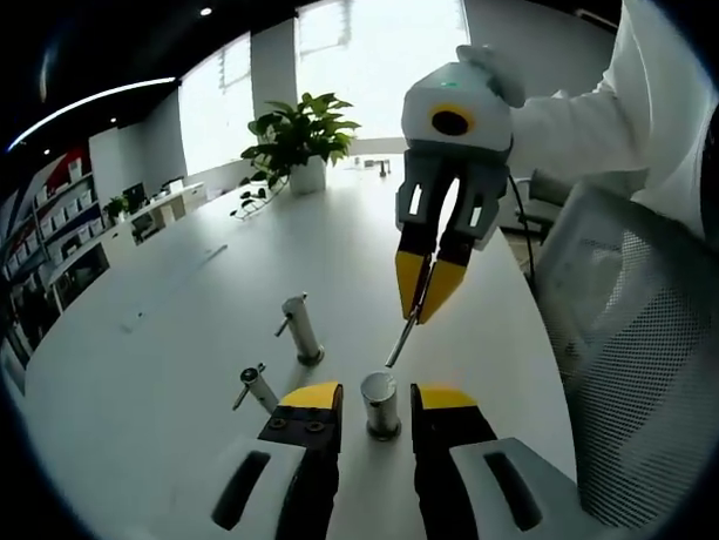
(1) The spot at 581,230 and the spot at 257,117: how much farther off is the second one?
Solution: 209.9 cm.
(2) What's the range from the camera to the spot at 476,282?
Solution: 30.0 cm.
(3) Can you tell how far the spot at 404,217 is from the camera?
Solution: 17.4 cm.
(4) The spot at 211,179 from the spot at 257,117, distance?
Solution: 125.7 cm.
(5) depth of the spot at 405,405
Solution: 17.3 cm.
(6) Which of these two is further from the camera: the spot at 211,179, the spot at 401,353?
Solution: The spot at 211,179.
